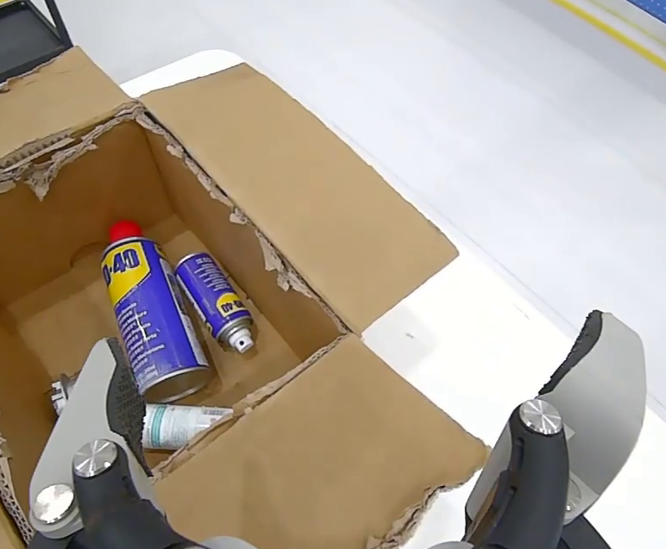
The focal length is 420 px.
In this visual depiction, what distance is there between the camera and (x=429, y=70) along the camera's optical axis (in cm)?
185.8

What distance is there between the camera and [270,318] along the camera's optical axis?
44.6 centimetres

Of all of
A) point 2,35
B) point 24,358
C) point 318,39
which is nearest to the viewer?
point 24,358

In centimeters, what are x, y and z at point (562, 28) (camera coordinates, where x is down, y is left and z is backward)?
(-127.5, -117.4, -216.4)

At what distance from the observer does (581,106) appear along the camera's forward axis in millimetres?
1842

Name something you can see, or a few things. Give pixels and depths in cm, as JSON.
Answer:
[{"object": "smaller blue can", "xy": [216, 302], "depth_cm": 42.1}, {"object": "red cap", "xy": [126, 231], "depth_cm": 45.1}]

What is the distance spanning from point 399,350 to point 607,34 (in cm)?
259.7

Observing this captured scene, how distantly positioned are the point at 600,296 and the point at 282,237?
1.36m

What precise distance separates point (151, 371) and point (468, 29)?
2.26 metres

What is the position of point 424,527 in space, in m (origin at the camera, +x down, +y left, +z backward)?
(0.248, -0.082, -0.380)

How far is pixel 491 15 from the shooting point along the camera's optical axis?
84.47 inches

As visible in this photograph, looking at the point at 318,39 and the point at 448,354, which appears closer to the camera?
the point at 448,354

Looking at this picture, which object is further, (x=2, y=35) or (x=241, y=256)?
(x=2, y=35)

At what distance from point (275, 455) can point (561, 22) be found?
8.877 ft

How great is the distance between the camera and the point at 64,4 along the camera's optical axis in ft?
6.23

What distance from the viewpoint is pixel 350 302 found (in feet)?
1.00

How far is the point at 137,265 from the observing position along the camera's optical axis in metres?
0.41

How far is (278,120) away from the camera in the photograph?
1.318 ft
